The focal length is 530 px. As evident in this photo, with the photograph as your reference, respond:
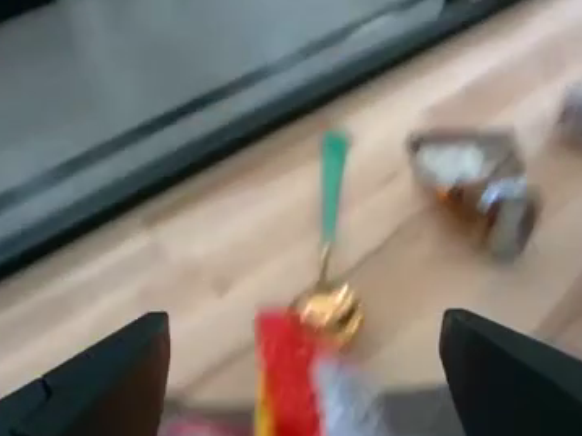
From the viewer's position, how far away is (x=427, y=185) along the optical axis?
1.238 feet

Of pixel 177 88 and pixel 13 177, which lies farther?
pixel 177 88

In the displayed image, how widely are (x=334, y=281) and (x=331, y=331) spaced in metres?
0.047

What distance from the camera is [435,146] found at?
403 millimetres

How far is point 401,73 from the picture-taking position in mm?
466

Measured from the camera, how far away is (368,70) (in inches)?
17.85

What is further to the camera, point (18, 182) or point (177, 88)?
point (177, 88)

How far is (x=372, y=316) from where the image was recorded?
0.309m

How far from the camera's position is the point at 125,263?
0.337 metres

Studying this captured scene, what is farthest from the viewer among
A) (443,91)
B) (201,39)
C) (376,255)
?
(201,39)

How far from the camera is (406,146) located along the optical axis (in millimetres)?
405

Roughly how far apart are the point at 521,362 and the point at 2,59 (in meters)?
2.426

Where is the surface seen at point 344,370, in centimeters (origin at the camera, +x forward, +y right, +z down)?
(16.2, 1.6, 4.7)

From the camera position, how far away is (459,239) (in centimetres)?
34.5

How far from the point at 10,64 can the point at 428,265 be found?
2.194 metres

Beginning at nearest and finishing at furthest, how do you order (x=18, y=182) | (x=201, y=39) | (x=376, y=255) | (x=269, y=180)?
(x=376, y=255) → (x=269, y=180) → (x=18, y=182) → (x=201, y=39)

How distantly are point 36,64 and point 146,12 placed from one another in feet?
1.709

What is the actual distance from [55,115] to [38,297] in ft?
5.550

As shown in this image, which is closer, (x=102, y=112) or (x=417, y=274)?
(x=417, y=274)

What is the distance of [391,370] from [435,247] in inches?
3.66

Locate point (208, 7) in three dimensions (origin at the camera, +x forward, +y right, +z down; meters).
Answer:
(2.249, -0.355, -0.895)

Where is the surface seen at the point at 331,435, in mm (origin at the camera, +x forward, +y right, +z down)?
(144, 11, 60)

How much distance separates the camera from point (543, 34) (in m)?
0.499
